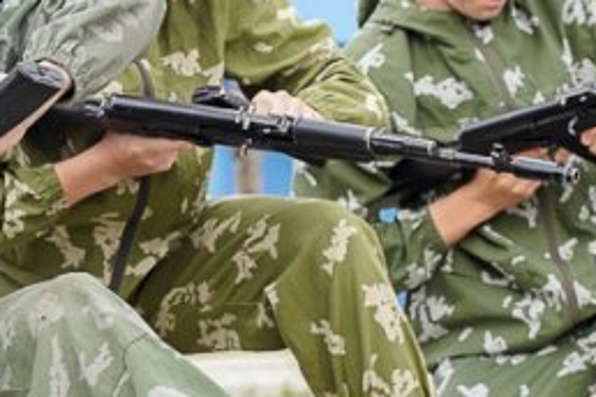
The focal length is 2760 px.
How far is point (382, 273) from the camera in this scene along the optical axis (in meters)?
5.88

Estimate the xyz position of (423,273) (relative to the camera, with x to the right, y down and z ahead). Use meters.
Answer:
(0.32, 0.19, 6.97)

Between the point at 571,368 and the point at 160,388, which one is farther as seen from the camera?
the point at 571,368

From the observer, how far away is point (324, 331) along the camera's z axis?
586cm

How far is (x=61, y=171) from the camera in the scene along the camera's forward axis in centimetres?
600

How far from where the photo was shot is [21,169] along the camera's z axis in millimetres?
6084

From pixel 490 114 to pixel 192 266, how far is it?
985 millimetres

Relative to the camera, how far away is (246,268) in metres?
6.14

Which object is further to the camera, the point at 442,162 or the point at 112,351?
the point at 442,162

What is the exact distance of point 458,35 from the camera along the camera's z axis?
270 inches

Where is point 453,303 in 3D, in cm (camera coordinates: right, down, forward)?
(40, 27, 705)

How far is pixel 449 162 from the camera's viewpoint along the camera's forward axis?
5902 millimetres

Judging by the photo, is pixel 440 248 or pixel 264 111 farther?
pixel 440 248

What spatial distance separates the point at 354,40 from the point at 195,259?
103 centimetres

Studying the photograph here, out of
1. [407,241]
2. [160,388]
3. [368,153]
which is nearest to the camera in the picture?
[160,388]

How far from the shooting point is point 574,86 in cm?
682

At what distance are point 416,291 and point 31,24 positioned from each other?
6.67ft

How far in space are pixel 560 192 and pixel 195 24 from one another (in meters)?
1.15

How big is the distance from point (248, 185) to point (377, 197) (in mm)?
19938

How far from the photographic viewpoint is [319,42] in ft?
21.1

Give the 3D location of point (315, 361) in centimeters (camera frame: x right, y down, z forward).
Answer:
(4, 35, 588)

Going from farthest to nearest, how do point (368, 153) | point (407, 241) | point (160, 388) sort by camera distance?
point (407, 241) > point (368, 153) > point (160, 388)

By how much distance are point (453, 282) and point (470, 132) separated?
22.6 inches
